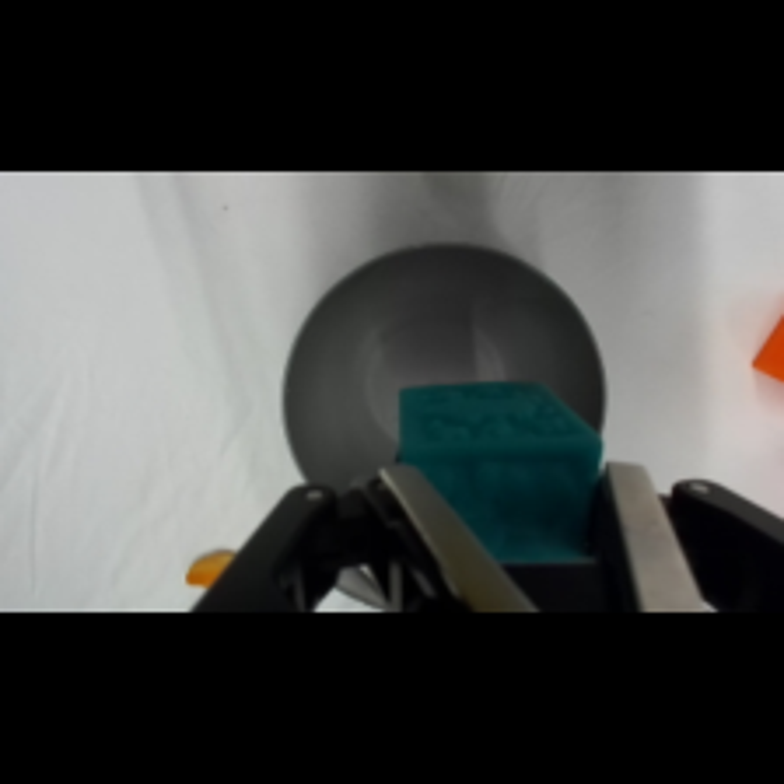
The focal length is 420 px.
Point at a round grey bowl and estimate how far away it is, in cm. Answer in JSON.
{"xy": [351, 358], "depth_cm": 27.6}
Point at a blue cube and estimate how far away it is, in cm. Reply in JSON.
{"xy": [498, 463], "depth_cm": 11.7}
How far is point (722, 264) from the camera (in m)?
0.264
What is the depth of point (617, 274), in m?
0.268
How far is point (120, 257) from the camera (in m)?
0.280
